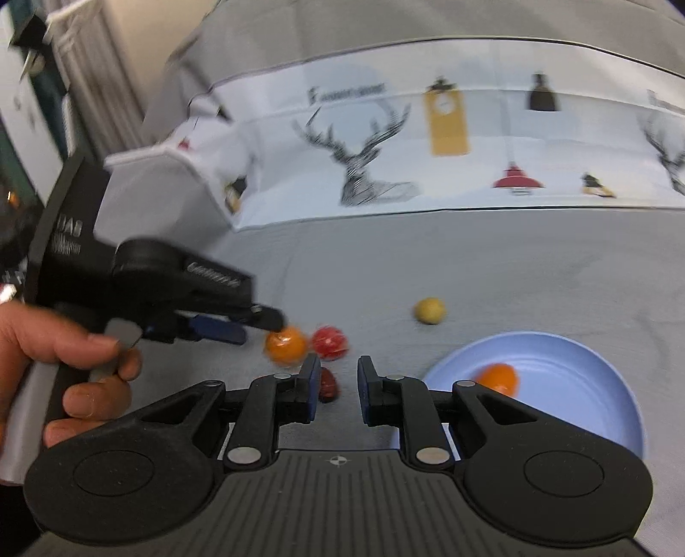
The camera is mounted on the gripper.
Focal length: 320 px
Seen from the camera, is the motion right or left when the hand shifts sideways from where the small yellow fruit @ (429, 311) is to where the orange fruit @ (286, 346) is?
left
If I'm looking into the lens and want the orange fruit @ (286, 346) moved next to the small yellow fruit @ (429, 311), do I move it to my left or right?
left
